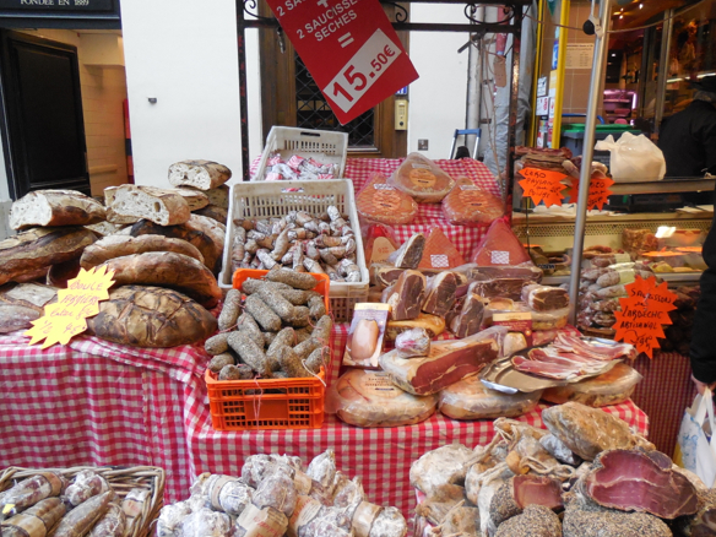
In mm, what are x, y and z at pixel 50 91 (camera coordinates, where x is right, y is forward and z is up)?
(-4535, 8230, 2617)

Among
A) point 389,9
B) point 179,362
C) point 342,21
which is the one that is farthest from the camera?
point 389,9

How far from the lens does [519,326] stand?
7.53ft

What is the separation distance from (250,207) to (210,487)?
202 cm

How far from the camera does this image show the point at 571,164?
286 centimetres

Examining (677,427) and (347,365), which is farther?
(677,427)

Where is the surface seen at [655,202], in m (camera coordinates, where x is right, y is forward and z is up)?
(1.79, 3.28, 0.40)

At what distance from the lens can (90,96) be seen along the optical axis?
35.3 feet

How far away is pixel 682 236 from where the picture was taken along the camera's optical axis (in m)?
3.28

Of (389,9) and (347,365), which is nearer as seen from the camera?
(347,365)

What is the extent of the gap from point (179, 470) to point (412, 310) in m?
1.18

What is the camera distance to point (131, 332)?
212 cm

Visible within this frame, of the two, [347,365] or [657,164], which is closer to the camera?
[347,365]

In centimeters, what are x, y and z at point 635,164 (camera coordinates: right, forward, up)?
(157, 309, 59)

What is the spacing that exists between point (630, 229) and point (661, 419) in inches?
44.0

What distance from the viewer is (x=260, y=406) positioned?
1889 millimetres

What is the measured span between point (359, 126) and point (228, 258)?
15.1ft

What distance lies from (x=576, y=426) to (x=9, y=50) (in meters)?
8.33

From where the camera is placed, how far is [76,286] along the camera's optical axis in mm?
2292

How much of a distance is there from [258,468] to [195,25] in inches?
249

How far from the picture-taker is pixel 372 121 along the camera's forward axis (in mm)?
7058

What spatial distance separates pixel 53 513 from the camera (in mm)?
1451

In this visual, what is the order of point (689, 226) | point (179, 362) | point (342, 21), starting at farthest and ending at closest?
point (689, 226) > point (342, 21) > point (179, 362)
